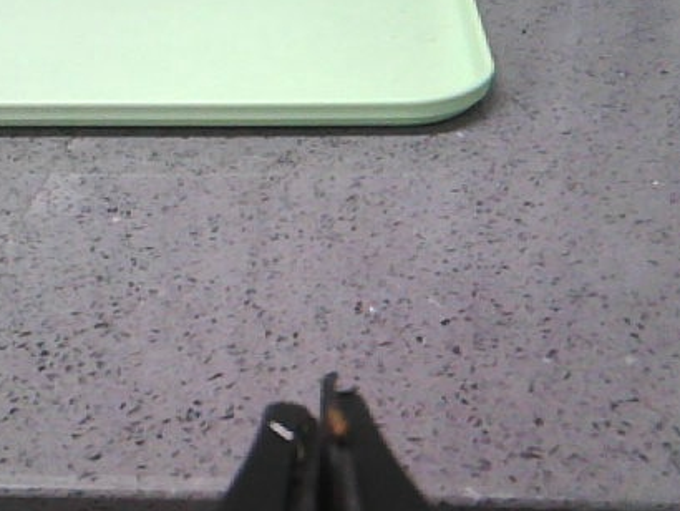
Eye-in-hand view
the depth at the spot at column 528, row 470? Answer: 17.8cm
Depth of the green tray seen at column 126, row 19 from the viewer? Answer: 40.3cm
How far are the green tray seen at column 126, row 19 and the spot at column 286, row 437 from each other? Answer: 34.9cm
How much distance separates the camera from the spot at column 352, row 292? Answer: 22.9cm
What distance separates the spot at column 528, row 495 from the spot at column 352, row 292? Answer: 7.7cm
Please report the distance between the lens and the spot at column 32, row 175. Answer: 28.8cm
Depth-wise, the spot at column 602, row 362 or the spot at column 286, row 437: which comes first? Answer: the spot at column 286, row 437
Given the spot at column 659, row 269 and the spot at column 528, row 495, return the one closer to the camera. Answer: the spot at column 528, row 495
